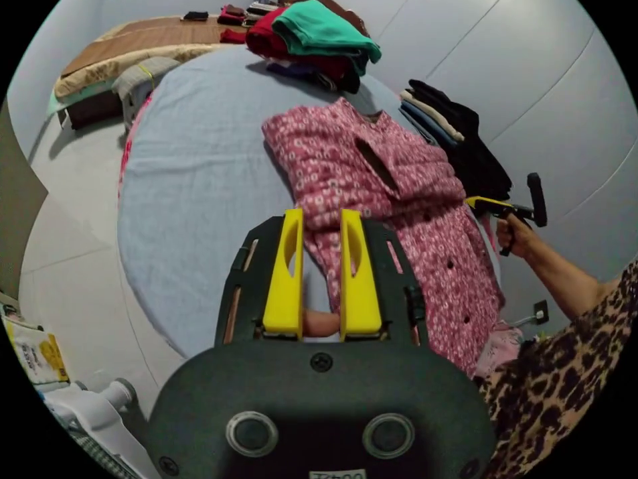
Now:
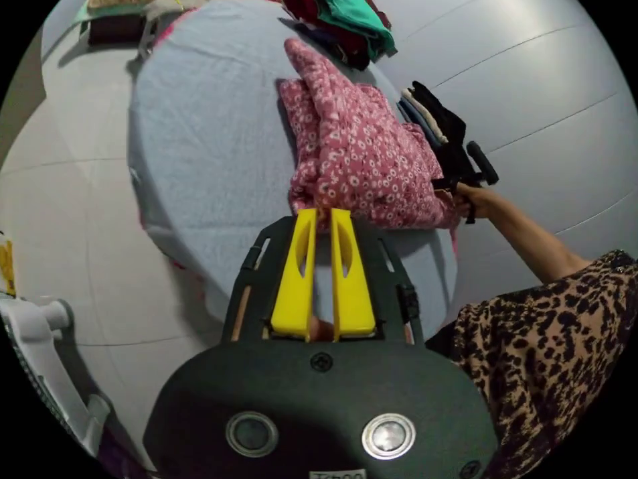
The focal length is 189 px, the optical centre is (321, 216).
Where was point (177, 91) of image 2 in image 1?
[167, 247]
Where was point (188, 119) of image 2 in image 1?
[195, 282]
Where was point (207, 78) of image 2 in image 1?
[192, 210]
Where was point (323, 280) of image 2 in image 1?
hidden
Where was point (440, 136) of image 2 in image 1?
[454, 133]
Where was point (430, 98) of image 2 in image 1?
[434, 94]
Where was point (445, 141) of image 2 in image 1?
[461, 137]
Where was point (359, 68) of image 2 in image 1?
[352, 91]
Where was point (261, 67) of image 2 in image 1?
[246, 156]
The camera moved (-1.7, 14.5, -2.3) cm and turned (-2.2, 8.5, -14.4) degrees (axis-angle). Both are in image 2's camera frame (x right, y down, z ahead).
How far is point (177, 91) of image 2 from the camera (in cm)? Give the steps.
Same point in image 1: (167, 247)
Lens distortion: too large to triangulate
Estimated depth: about 17.1 cm
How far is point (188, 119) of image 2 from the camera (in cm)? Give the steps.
Same point in image 1: (195, 282)
Lens distortion: too large to triangulate
Estimated depth: about 17.9 cm
